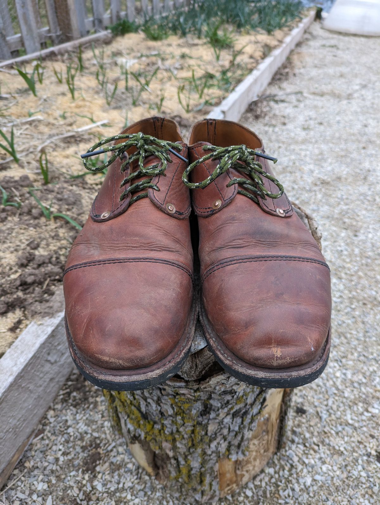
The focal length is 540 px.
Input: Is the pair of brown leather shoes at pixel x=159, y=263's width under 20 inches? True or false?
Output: True.
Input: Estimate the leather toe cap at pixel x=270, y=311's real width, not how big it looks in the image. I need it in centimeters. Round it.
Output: ~10 centimeters.
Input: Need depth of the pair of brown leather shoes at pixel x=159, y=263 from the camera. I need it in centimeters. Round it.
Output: ~46 centimeters.
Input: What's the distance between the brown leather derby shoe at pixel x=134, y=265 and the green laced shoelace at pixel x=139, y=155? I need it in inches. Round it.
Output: ~5 inches.
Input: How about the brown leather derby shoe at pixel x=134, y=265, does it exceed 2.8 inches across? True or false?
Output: True.
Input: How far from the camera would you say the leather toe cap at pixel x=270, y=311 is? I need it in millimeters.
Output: ~431 millimeters.
